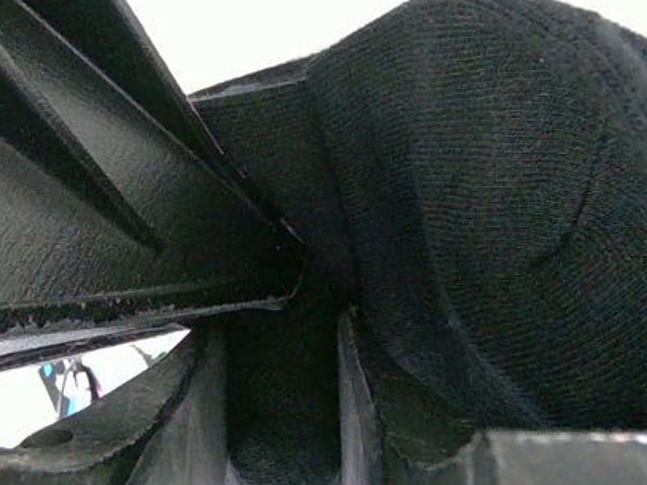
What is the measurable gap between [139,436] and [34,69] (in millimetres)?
54

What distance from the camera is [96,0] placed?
90 mm

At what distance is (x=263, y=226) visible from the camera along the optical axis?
0.117m

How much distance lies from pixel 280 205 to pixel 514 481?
3.76 inches

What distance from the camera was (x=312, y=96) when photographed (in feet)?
0.384

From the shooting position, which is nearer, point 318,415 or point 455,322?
point 455,322

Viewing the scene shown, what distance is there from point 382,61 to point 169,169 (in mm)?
41

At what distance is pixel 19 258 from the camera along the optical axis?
78 mm

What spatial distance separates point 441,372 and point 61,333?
0.069 meters

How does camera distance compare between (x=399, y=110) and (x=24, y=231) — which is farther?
(x=399, y=110)

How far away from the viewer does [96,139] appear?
0.304 ft

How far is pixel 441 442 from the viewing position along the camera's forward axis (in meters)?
0.073

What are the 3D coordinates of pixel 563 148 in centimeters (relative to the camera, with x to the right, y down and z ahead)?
(3.5, -1.4, 9.2)

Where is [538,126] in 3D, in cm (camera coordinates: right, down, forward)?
(3.2, -1.7, 9.4)

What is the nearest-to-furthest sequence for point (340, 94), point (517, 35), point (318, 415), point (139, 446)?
point (139, 446) → point (517, 35) → point (340, 94) → point (318, 415)

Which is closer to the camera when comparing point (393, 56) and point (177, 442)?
point (177, 442)

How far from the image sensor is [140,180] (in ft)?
0.318

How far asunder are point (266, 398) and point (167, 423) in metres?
0.052

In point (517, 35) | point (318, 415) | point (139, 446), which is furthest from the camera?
point (318, 415)

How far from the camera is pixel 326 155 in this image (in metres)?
0.121

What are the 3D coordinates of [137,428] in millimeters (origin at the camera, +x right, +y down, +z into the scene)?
(-24, 24, 79)

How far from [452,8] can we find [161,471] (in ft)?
0.258

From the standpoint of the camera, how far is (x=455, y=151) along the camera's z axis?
10.4 cm
